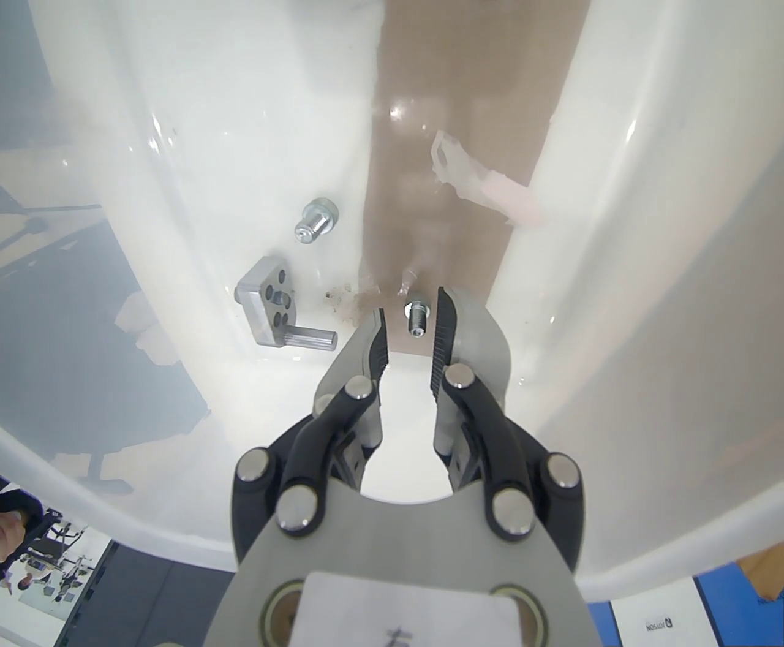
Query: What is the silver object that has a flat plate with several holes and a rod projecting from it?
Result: It is a metal bracket-like part with a projecting rod.
Query: Could you tell me how far apart the pin at pixel (310,338) and the white plastic scrap at pixel (484,184) really are (metres)? Reply in plain English.
Result: The straight-line distance between the pin at pixel (310,338) and the white plastic scrap at pixel (484,184) is 0.102 m.
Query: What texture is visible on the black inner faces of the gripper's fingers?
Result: Ridged, with small teeth
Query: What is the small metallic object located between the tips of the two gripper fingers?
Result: It is a small silver bolt.
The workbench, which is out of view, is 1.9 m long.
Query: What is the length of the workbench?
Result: The workbench is 1.9 m long.
